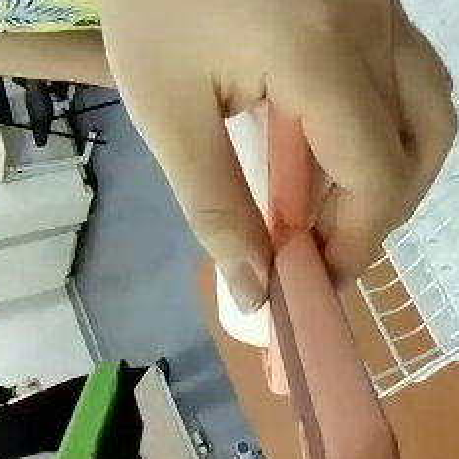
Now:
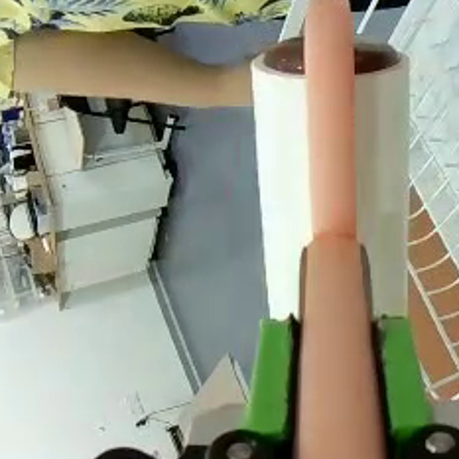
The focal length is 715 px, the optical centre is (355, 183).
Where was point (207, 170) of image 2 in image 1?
[127, 186]
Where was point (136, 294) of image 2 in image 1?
[54, 310]
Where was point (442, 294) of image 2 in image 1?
[381, 293]
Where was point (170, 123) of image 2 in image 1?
[91, 137]
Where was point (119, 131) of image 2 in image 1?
[40, 143]
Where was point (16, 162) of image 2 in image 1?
out of view
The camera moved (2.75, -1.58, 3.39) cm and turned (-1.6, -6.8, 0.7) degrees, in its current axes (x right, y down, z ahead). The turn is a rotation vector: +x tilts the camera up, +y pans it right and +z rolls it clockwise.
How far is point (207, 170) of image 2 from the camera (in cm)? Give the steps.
Same point in image 1: (127, 186)
Lens distortion: too large to triangulate
Depth ≈ 414.0 cm
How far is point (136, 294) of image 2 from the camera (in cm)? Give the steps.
Same point in image 1: (54, 310)
Lens distortion: too large to triangulate
Depth ≈ 531.0 cm
